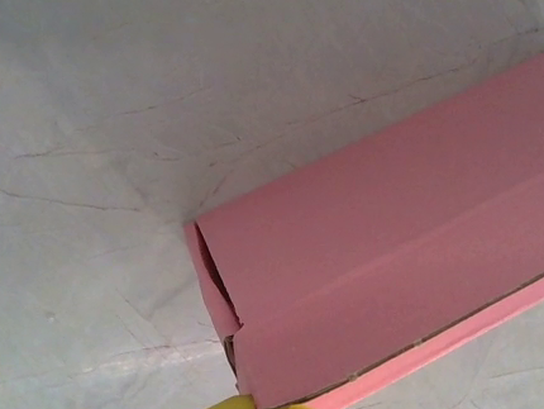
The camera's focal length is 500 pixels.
At what distance from the camera does the box at (429, 210) appear in cm? Leave out the unit.
=> 15.0
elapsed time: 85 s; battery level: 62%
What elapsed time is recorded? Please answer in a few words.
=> 85 seconds
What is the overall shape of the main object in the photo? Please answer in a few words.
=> A long rectangular box
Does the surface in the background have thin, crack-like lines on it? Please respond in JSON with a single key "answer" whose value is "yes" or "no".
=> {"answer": "yes"}
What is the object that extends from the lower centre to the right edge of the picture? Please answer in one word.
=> Box
Estimate the distance from the camera to point (305, 39). Give it in cm. Leave out the unit.
=> 22.6
